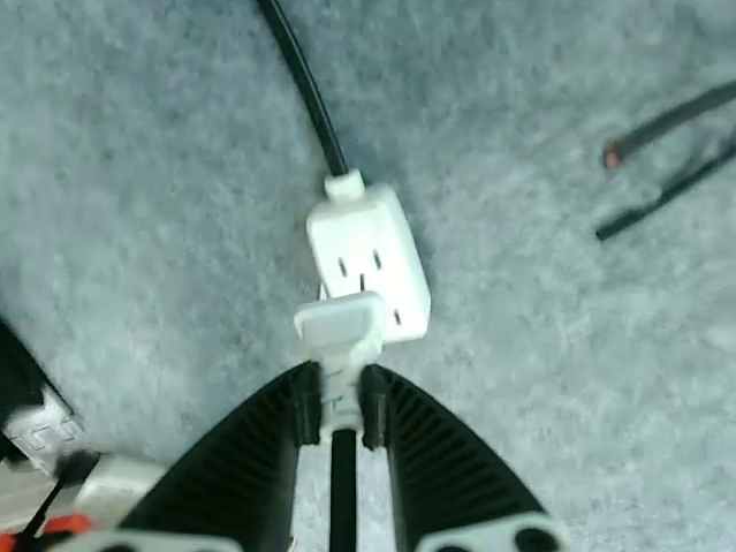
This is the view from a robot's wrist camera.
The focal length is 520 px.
The distance from the camera to the spot at pixel [397, 105] is 15.6 cm.
Looking at the spot at pixel [627, 534] and the spot at pixel [106, 145], the one further back is the spot at pixel [627, 534].
From where the picture was taken, the spot at pixel [274, 503] is about 8.8 cm away.
The camera depth at the spot at pixel [281, 58] is 15.1 cm.
In this image, the depth of the spot at pixel [151, 131] is roughly 16.5 cm.
